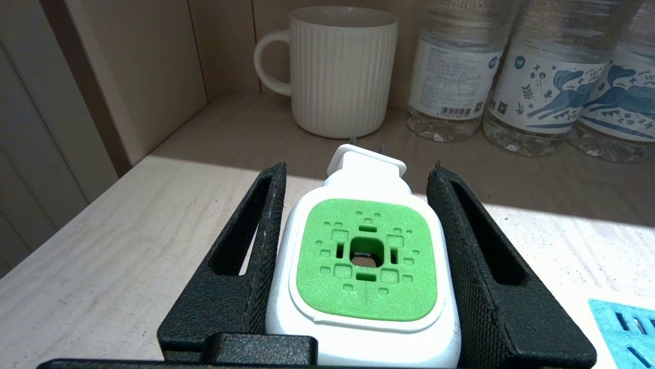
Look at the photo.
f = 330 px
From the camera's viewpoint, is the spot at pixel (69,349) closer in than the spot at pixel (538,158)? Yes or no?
Yes
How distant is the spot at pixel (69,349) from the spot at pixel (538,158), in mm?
356 millimeters
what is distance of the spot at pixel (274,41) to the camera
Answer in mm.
307 millimeters
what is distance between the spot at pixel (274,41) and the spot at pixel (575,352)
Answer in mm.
312 millimeters
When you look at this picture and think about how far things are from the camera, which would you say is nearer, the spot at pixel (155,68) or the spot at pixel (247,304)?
The spot at pixel (247,304)
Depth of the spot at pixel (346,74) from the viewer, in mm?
281 millimeters
